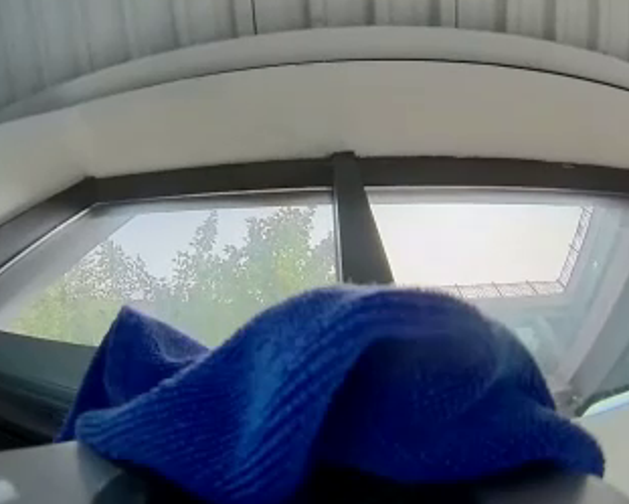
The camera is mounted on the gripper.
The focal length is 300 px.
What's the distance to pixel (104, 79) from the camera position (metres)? 0.882
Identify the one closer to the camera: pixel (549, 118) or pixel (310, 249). pixel (310, 249)
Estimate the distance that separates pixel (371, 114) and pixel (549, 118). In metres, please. 0.631
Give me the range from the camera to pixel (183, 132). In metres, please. 0.926
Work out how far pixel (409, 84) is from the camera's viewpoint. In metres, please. 0.847
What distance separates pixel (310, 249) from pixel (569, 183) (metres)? 0.966
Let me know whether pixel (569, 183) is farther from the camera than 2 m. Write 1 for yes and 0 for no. 0
